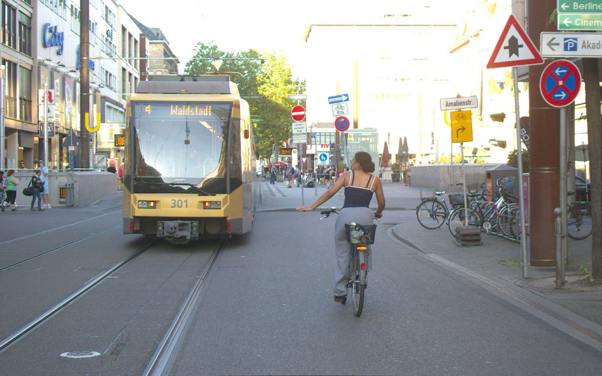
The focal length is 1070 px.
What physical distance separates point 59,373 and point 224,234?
12.3 metres

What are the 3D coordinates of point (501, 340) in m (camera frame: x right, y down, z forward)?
(1.89, 1.45, 10.02)

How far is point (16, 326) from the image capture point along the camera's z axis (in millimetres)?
10516

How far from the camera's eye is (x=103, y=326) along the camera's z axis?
10498 millimetres

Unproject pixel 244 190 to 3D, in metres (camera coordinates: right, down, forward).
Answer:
(-1.02, 0.12, 20.18)

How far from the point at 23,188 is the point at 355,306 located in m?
30.6

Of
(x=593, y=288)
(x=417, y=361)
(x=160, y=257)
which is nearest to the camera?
(x=417, y=361)

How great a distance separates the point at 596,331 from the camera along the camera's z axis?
420 inches

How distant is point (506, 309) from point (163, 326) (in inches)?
157

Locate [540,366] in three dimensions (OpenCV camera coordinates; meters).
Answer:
(1.92, 1.44, 8.55)

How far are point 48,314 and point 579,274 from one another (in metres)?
7.94

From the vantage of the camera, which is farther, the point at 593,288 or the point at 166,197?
the point at 166,197

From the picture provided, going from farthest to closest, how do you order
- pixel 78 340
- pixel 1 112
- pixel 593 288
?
pixel 1 112
pixel 593 288
pixel 78 340

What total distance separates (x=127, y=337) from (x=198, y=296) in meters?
3.46

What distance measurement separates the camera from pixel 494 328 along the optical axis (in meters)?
10.7

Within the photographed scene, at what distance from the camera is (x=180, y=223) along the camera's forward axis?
19964 mm

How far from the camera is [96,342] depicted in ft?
31.4

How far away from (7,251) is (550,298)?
36.9 feet

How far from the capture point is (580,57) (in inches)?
526

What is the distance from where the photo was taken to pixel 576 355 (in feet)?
30.0

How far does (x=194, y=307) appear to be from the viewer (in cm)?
1223

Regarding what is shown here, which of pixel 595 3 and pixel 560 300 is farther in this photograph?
pixel 595 3
